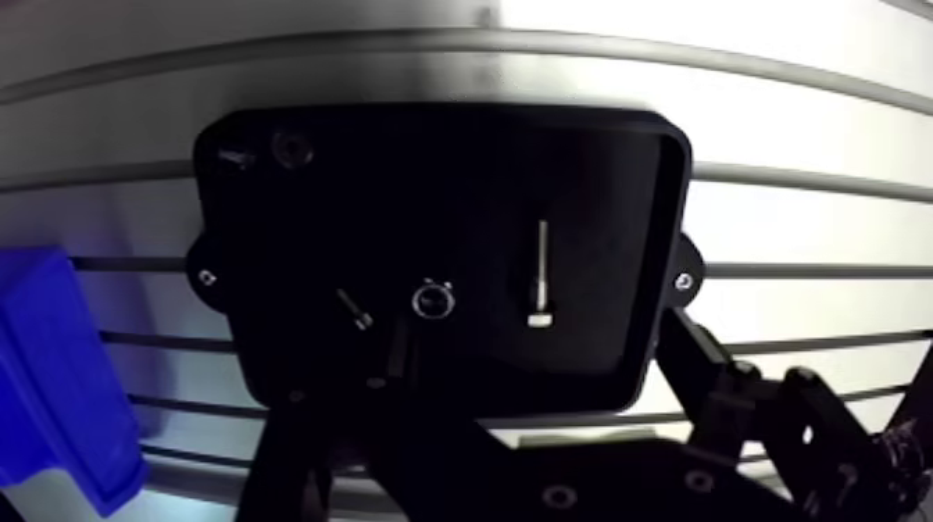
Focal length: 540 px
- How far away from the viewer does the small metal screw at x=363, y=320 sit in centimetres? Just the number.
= 23.9
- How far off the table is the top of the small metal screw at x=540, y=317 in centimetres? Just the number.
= 2.2
